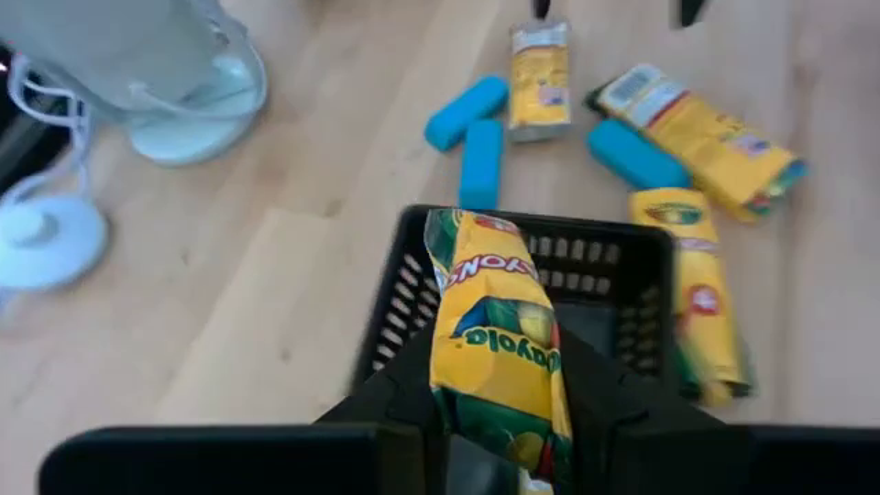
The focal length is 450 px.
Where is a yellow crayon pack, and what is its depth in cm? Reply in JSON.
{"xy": [497, 330], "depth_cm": 7.8}
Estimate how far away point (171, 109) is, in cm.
28.9
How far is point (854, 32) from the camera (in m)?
0.269
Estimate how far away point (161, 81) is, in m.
0.288
